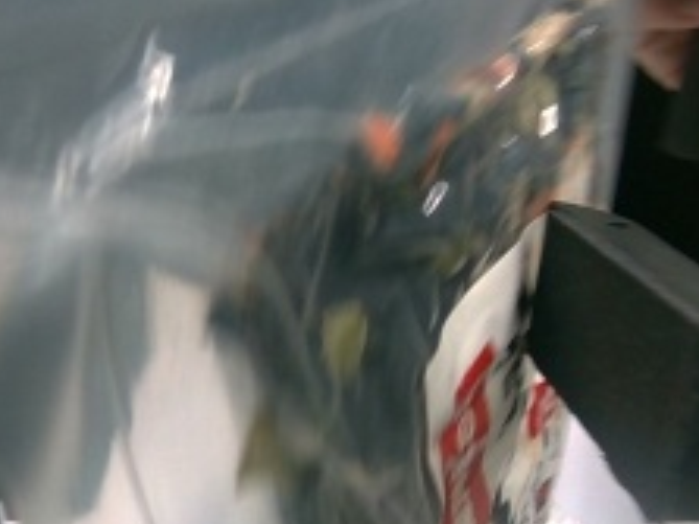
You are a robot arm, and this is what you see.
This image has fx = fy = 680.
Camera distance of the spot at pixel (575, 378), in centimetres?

10.0 centimetres

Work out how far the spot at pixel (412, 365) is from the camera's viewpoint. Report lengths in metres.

0.091 metres

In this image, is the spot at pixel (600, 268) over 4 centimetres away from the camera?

yes

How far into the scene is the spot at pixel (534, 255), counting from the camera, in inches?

4.3 inches

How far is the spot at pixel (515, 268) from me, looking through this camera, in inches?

4.1 inches

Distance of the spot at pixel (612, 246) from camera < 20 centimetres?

yes

